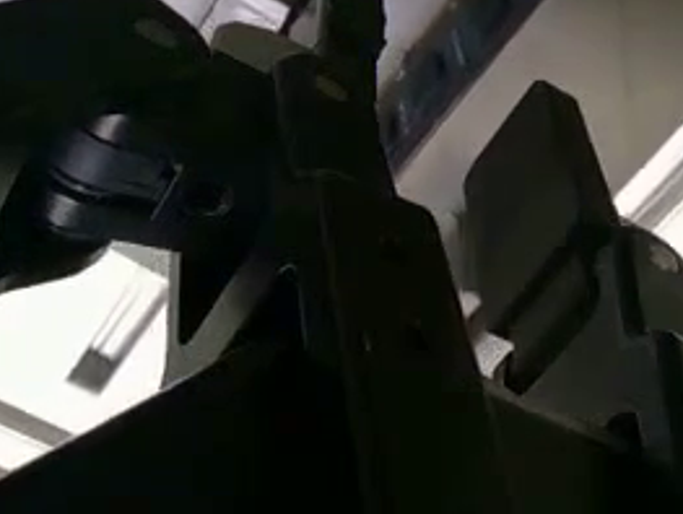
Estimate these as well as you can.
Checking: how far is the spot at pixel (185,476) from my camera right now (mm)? The spot at pixel (185,476) sits about 73 millimetres away.
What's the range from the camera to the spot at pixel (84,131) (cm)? 9.9 centimetres.
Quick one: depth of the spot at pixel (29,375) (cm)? 25.4 centimetres.
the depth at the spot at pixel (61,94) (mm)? I'd say 97 millimetres.
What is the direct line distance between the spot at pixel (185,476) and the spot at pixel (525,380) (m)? ~0.060 metres
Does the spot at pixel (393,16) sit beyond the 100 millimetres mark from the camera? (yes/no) Yes.
